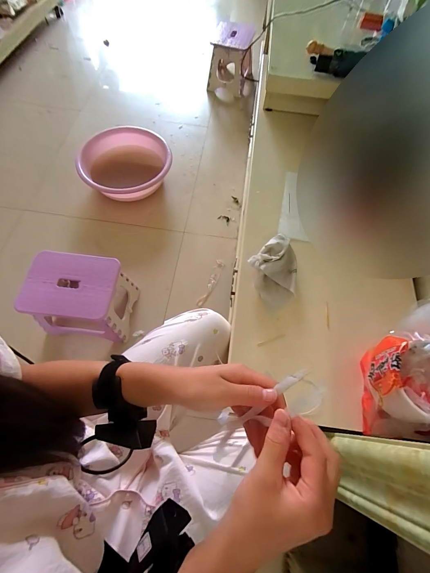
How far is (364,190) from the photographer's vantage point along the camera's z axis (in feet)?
2.40

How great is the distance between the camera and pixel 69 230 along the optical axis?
39.67 inches

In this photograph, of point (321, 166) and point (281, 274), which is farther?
point (321, 166)

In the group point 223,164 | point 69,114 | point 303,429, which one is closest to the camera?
point 303,429

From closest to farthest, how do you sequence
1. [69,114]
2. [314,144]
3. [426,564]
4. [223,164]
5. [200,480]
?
1. [200,480]
2. [426,564]
3. [314,144]
4. [223,164]
5. [69,114]

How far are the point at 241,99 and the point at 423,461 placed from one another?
60.11 inches

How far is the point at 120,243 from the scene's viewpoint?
101.3cm

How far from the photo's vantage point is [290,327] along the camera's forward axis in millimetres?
564

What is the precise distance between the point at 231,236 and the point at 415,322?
66.0cm

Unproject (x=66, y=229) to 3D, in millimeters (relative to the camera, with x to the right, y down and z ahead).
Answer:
(-545, -208, 1009)

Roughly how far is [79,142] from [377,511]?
1472 mm

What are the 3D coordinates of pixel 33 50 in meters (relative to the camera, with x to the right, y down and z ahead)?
(-0.893, -1.163, 1.359)

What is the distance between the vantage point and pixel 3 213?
40.63 inches

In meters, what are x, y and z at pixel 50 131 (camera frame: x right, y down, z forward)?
(-0.771, -0.729, 1.296)

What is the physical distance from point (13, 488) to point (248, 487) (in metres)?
0.18

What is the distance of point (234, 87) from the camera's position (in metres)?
1.36

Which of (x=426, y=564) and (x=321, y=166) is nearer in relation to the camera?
(x=426, y=564)

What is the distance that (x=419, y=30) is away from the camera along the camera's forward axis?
920 millimetres

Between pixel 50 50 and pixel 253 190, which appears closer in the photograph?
pixel 253 190

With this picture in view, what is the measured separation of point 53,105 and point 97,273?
1097 mm

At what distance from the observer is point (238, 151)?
119.3 cm

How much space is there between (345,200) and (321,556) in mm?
925

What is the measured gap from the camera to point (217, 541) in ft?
0.70
